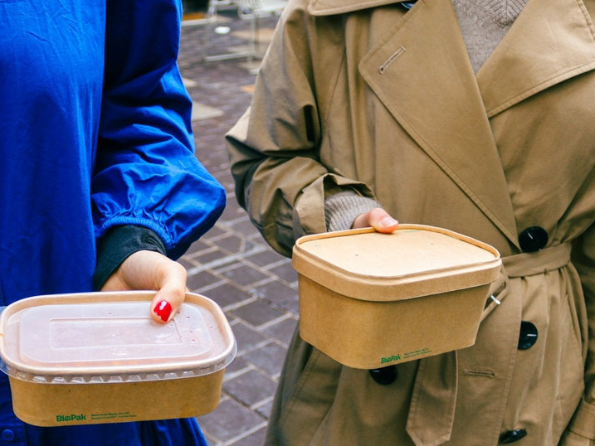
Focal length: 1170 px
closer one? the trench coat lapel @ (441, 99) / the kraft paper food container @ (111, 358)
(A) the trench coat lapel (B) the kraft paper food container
B
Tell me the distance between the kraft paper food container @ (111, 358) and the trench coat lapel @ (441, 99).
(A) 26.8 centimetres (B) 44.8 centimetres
B
